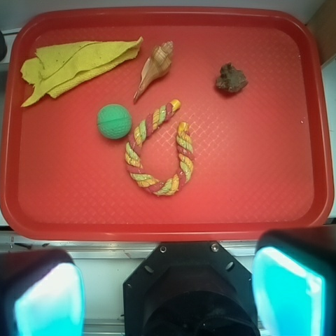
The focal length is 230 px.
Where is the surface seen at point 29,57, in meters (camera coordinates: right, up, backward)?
(-0.191, 0.154, -0.308)

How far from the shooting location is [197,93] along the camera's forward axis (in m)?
0.302

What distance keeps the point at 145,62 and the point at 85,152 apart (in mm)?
143

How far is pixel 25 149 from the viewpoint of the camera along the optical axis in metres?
0.294

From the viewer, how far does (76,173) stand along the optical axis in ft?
0.953

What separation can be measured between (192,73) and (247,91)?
77 mm

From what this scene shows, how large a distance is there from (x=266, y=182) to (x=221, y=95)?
0.127 metres

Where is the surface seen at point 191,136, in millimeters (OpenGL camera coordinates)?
(30, 41, -296)

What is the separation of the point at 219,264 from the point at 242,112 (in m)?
0.191

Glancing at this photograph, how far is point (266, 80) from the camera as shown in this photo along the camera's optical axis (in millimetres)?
306

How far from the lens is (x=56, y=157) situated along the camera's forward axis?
0.960 feet

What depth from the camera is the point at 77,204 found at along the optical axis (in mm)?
286

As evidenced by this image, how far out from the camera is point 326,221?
0.293 metres

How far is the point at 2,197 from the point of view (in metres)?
0.275
